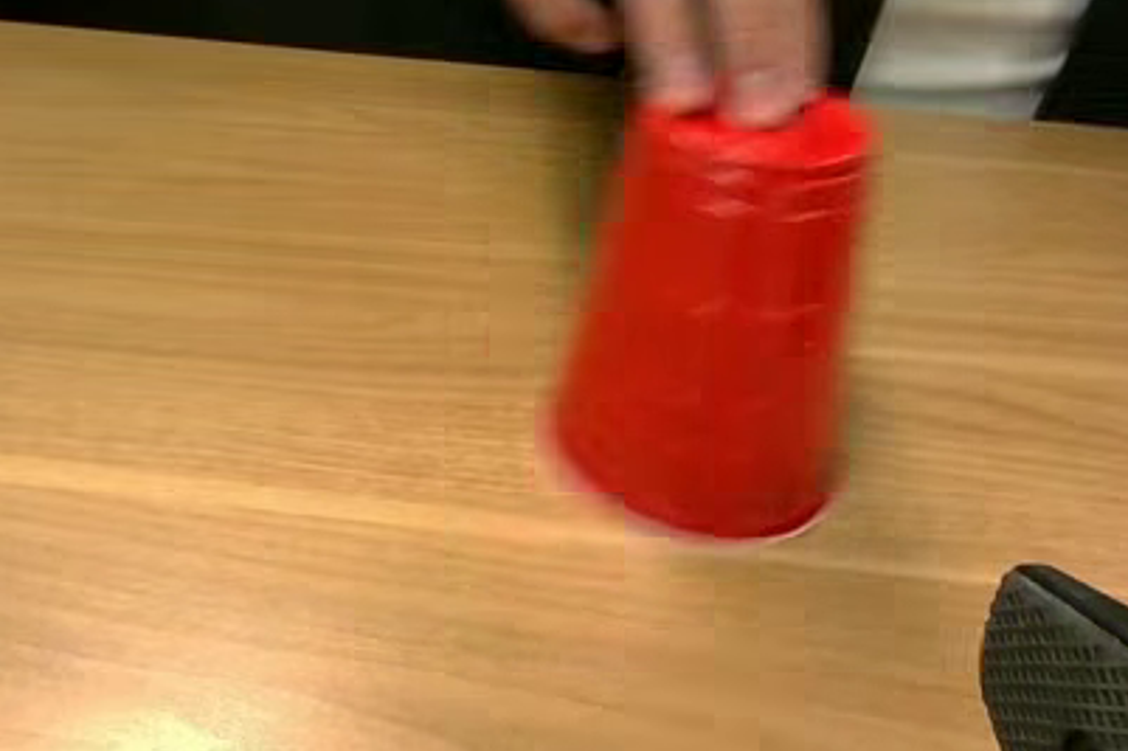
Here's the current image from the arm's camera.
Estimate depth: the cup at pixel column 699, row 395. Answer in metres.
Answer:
0.296 m.
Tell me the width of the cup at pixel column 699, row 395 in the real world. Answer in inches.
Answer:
2.7 in.
